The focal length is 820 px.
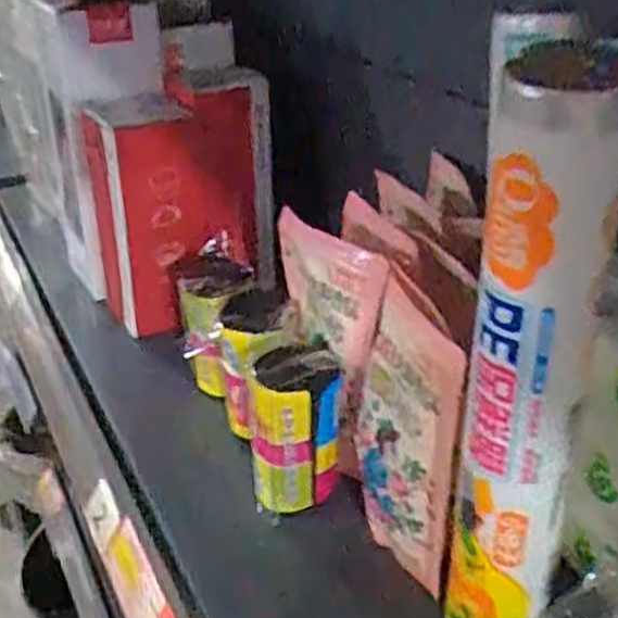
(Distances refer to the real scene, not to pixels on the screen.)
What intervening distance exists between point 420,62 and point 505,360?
28.1 centimetres

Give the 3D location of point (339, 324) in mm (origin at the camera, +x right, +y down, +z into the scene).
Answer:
(19, 10, 518)

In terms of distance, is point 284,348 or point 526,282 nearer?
point 526,282

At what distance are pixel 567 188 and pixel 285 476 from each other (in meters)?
0.290

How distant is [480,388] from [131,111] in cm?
48.2

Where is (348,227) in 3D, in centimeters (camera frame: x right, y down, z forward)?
(2.8, -5.8, 58.3)

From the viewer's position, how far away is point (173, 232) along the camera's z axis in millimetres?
787

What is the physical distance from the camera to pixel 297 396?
0.484 metres

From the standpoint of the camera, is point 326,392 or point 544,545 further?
point 326,392

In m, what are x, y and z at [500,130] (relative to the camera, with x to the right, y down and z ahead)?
(0.072, -0.067, 0.311)

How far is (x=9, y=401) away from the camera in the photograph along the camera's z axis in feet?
4.496

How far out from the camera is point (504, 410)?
35.1cm

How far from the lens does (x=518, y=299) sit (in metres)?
0.319

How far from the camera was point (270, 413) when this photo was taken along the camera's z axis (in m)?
0.490

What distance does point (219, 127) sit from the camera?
75.4 centimetres

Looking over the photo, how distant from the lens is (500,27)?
421mm

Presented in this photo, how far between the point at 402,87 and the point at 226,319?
0.651ft

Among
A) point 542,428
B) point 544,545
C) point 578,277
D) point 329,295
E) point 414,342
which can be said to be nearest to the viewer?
point 578,277

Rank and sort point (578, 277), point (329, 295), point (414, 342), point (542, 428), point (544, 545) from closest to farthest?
1. point (578, 277)
2. point (542, 428)
3. point (544, 545)
4. point (414, 342)
5. point (329, 295)

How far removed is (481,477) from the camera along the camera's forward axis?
1.228 ft

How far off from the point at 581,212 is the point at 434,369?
0.133 m

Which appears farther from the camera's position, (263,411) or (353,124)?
(353,124)

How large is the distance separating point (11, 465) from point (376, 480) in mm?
1105
